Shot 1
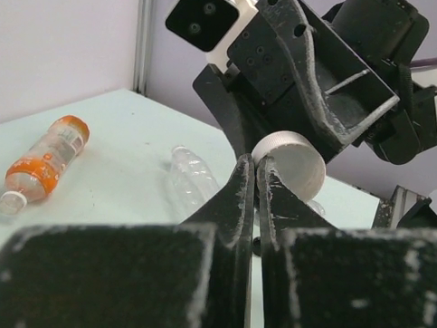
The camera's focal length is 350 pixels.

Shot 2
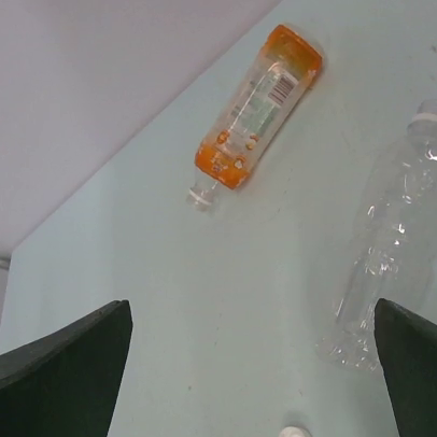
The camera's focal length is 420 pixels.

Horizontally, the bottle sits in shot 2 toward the right.
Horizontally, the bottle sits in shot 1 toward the left.
